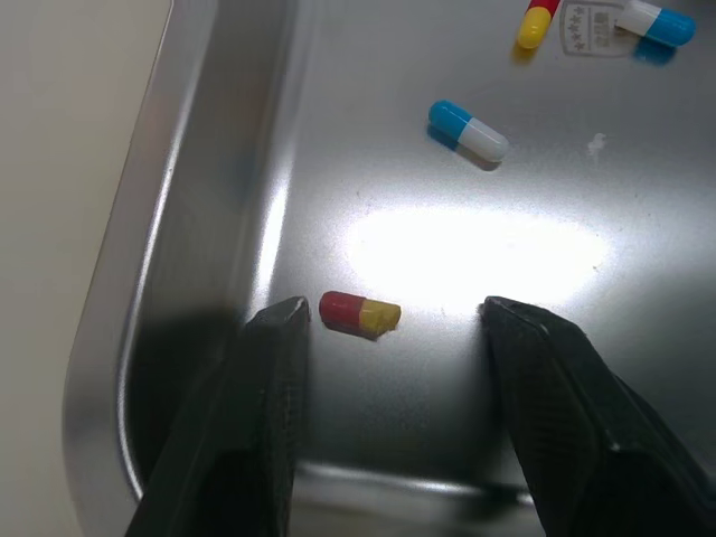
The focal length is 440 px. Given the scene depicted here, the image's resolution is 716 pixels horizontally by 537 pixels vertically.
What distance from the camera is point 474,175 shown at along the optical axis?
0.369ft

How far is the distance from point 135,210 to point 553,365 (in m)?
0.079

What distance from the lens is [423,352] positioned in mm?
100

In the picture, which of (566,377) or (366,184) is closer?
(566,377)

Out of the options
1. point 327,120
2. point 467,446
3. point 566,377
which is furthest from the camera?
point 327,120

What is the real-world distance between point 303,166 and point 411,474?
78mm

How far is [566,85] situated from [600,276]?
0.054 metres

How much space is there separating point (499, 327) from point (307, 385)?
46 millimetres

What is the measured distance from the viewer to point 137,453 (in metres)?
0.073

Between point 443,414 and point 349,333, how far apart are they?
0.027 m

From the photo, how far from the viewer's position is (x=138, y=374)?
0.076 meters

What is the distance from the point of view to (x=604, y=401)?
0.062m

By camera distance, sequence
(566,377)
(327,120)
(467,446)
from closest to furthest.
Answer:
(566,377), (467,446), (327,120)

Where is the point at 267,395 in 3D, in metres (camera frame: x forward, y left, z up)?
(0.065, 0.014, -0.019)

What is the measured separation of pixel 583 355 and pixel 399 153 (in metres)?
0.068

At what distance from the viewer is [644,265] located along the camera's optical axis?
0.341 feet

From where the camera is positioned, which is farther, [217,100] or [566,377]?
[217,100]

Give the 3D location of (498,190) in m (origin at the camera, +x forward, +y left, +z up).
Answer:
(0.111, -0.034, 0.020)

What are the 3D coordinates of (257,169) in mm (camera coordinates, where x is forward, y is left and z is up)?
(109, 26, 25)

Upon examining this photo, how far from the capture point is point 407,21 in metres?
0.126

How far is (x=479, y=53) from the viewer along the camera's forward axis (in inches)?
4.84

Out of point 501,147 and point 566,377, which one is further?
point 501,147

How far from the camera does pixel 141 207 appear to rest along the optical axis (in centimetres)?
8.2
